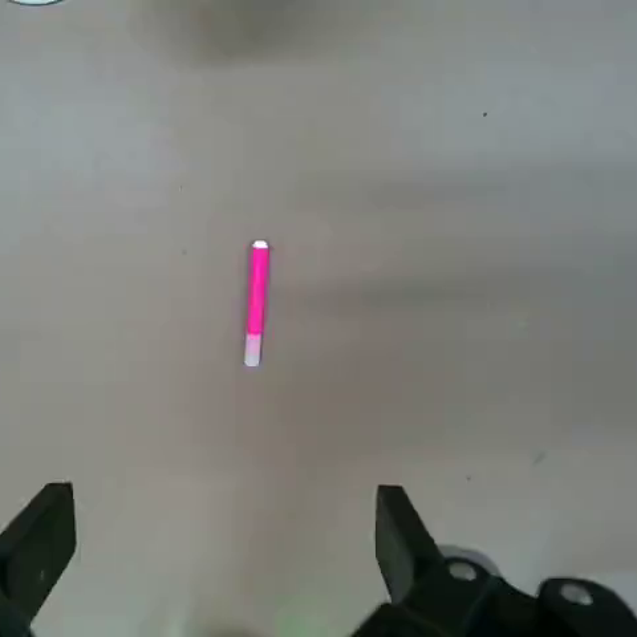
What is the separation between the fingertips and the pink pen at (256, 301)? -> 38.4 centimeters
